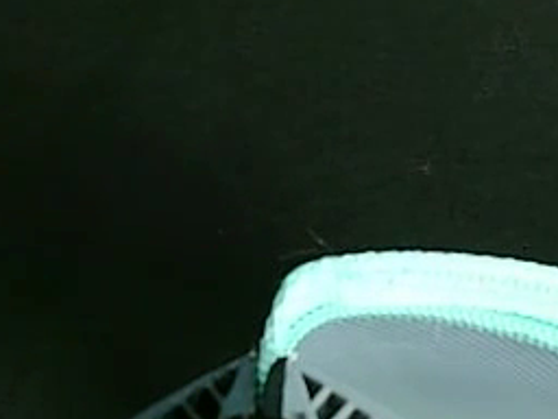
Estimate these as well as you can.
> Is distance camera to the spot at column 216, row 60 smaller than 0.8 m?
yes
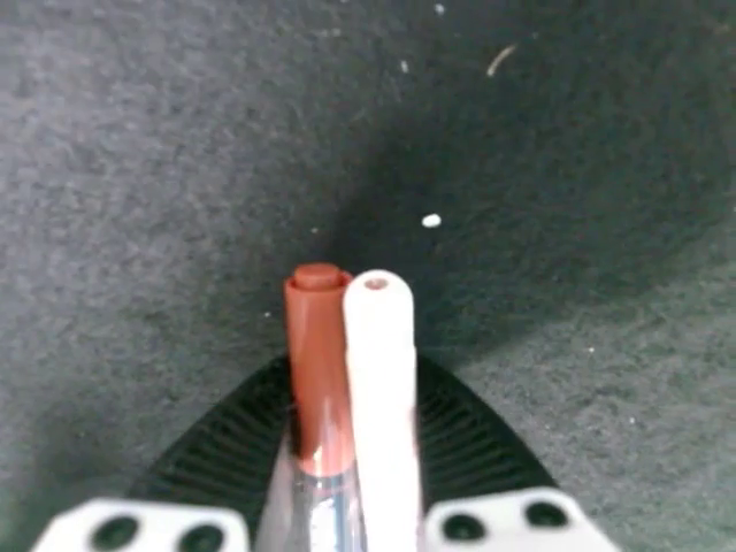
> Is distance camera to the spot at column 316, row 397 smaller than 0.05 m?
no
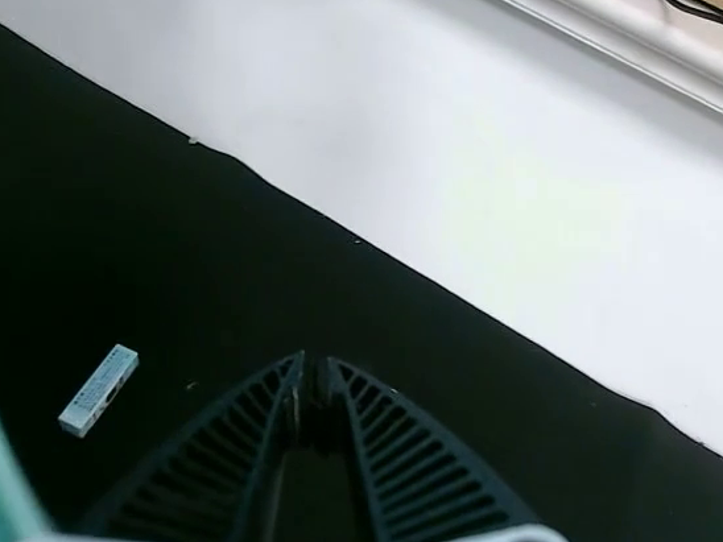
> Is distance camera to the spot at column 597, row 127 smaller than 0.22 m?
no
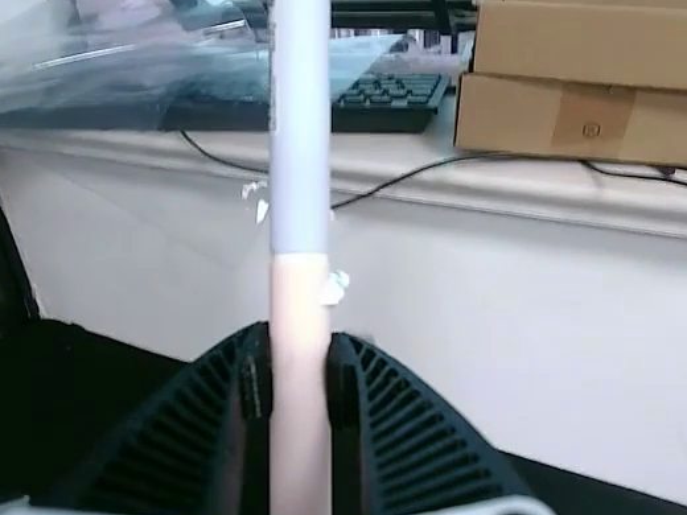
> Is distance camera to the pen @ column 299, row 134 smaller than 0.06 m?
no
